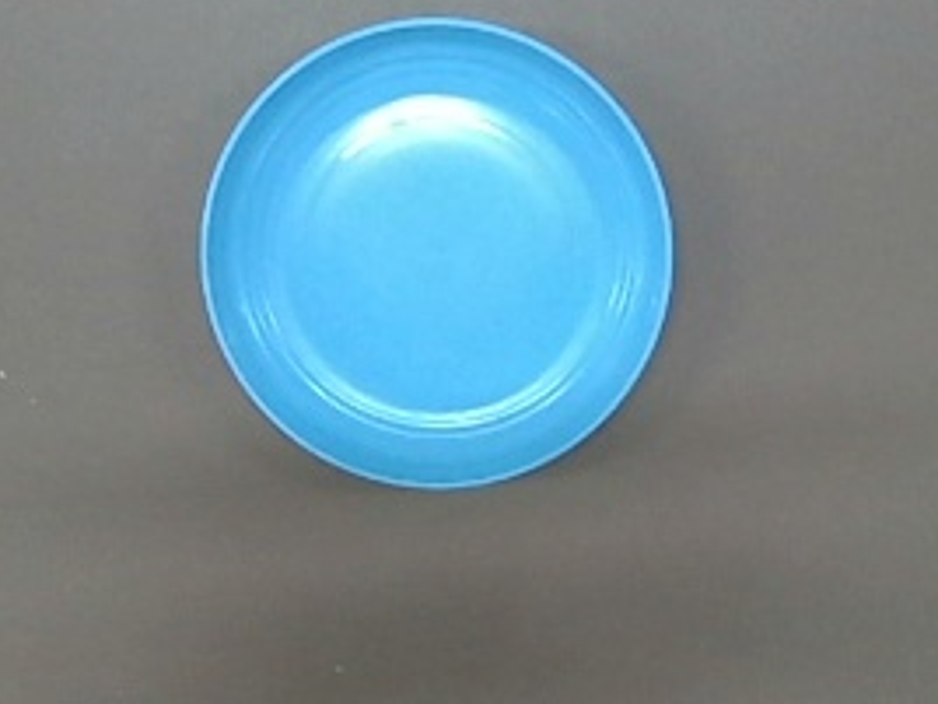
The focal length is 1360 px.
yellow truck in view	No.
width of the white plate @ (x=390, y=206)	White plate not found.
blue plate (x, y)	(x=439, y=253)
